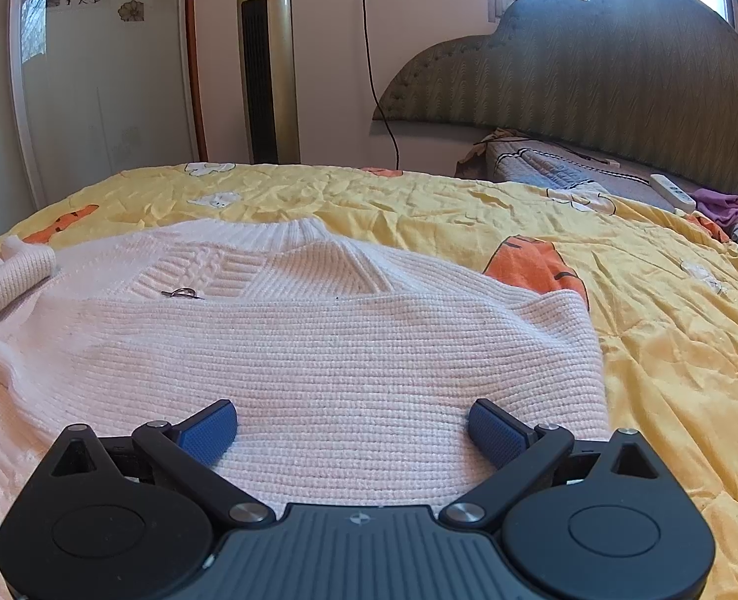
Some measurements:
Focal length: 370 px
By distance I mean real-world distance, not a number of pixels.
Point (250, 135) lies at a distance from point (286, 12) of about 33cm.
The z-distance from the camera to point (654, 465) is 6cm.
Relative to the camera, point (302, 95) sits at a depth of 116cm.
